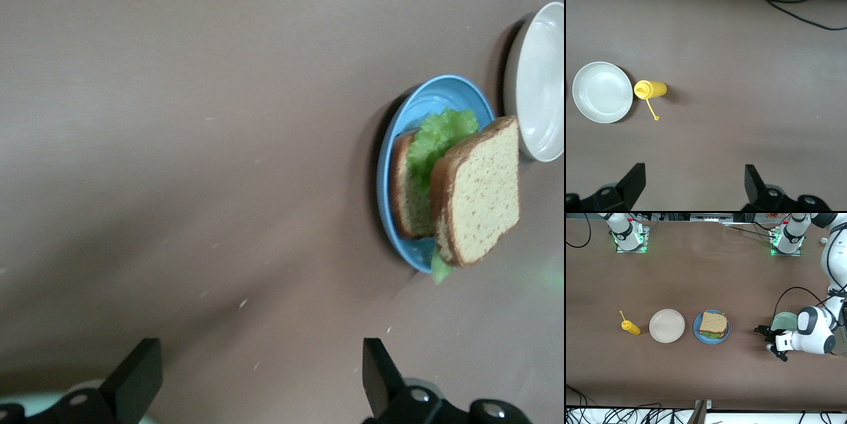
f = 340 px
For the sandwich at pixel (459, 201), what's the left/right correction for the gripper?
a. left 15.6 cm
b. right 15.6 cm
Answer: b
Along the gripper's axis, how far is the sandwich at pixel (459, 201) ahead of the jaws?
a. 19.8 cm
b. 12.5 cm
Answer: b
